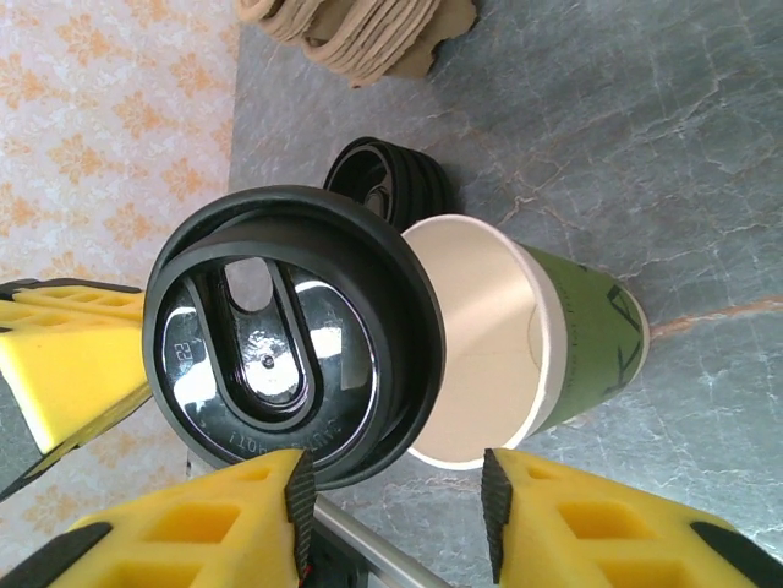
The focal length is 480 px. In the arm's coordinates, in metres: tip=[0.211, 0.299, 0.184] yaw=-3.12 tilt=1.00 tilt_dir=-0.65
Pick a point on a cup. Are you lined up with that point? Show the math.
Cup: at (547, 336)
Where the gripper would land if lowered straight down: (709, 398)
Offset right in the picture ≈ -0.004 m
Offset up in the picture ≈ 0.026 m
Picture right, in the arm's axes = (cos(yaw), sin(yaw)) = (cos(-3.12), sin(-3.12)) = (-1.000, -0.022)
Picture up, in the arm's axes = (-sin(yaw), cos(yaw)) = (0.022, -1.000)
Move = offset right · picture right + offset up · picture up = -0.004 · (-1.000, -0.022) + 0.026 · (0.022, -1.000) = (0.005, -0.026) m
Goal = tip + move = (0.211, 0.299) + (0.005, -0.026) = (0.216, 0.273) m
Length of the move = √(0.005² + (-0.026)²) = 0.026 m
Lined up (within 0.02 m)? 0.026 ≥ 0.02, so no
